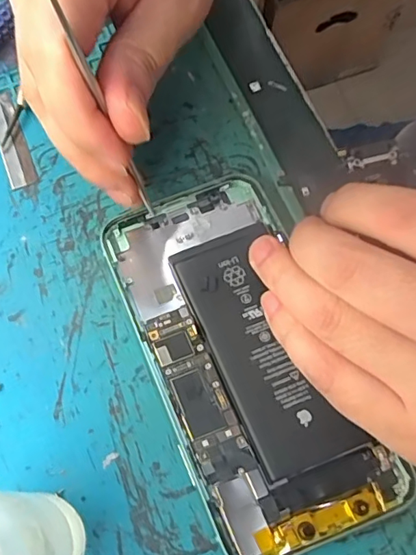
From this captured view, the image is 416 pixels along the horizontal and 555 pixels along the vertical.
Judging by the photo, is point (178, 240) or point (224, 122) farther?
point (224, 122)

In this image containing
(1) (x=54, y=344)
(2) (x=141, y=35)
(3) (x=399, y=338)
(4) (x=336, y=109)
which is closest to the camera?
(3) (x=399, y=338)

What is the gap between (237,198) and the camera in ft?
0.77

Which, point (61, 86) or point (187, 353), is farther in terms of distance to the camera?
point (187, 353)

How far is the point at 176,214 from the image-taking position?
0.761 feet

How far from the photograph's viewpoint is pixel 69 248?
0.23 metres

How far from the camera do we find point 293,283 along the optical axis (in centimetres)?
19.1

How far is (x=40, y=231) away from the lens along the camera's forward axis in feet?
0.75

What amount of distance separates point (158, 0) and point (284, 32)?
96.5cm

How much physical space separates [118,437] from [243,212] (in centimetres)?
11.1

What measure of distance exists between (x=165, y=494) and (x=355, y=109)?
1.23m

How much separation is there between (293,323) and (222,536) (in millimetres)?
80

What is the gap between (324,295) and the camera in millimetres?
178

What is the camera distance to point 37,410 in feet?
0.64

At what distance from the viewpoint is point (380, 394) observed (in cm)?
16.8

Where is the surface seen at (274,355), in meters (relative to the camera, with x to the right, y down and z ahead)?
(0.025, 0.031, 0.202)

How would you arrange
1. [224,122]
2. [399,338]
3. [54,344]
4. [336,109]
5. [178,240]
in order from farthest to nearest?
1. [336,109]
2. [224,122]
3. [178,240]
4. [54,344]
5. [399,338]

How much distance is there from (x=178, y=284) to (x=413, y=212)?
9.2cm

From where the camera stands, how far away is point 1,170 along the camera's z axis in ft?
0.79

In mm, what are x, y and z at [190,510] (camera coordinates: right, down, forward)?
(-6, 86, 182)

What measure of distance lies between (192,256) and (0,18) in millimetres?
159

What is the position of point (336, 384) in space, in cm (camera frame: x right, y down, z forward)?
(4.3, 3.6, 17.4)

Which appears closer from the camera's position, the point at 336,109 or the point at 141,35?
the point at 141,35
